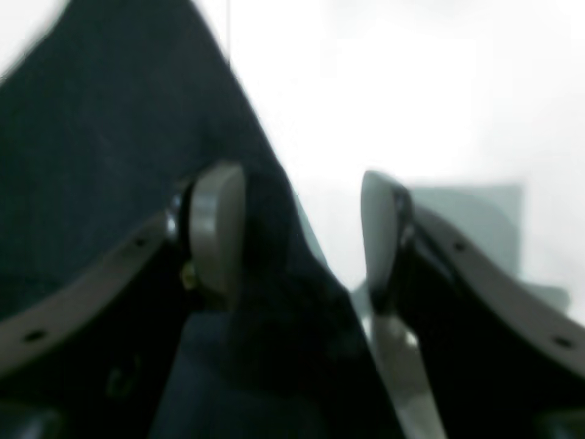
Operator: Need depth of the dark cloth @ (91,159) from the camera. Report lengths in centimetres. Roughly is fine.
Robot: Approx. 15 centimetres
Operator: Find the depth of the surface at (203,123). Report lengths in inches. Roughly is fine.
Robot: Approx. 6 inches
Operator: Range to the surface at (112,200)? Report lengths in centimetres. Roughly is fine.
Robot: Approx. 16 centimetres
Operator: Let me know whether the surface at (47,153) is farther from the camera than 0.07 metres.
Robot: Yep
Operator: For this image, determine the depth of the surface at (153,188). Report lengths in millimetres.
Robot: Approx. 151 millimetres
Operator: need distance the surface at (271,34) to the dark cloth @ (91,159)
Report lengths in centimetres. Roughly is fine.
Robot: Approx. 10 centimetres
